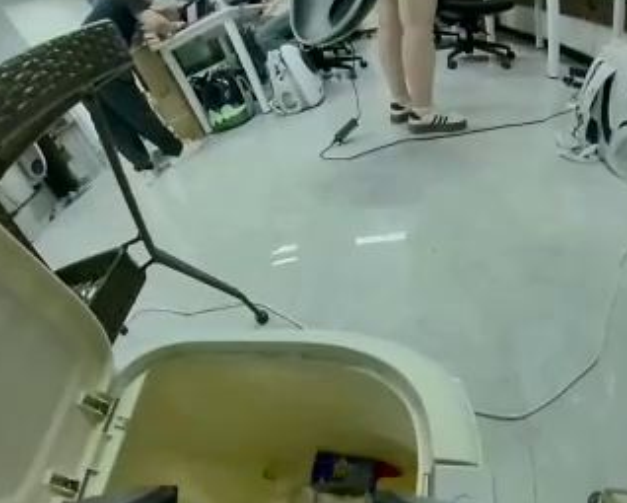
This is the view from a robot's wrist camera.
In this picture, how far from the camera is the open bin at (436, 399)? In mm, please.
137 mm
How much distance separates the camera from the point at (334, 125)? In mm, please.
1598 mm
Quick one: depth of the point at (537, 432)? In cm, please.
38.6 cm
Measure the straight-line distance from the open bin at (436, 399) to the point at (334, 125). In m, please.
1.636 m
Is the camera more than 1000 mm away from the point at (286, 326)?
No
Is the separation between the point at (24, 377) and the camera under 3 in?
No
